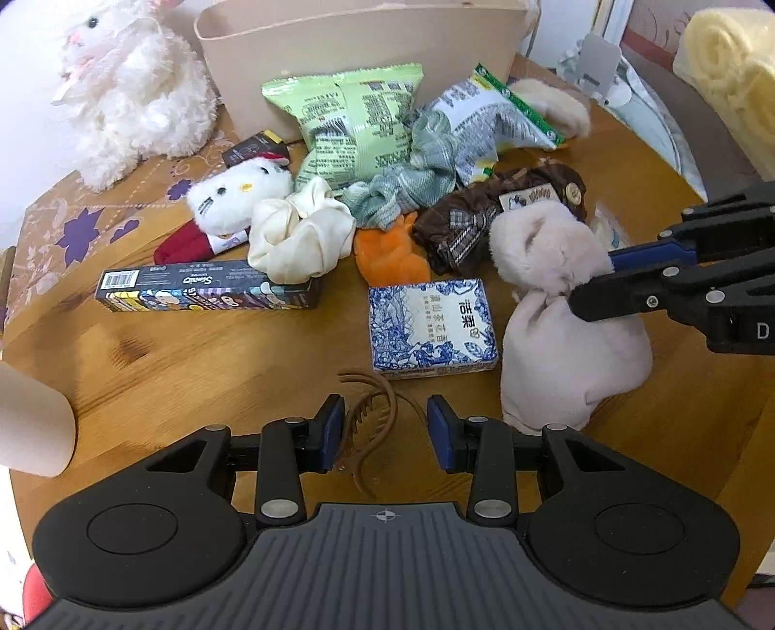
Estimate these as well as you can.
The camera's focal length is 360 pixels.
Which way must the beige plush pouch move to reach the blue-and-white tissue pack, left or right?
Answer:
left
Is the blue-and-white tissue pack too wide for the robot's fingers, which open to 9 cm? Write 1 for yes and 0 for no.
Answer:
0
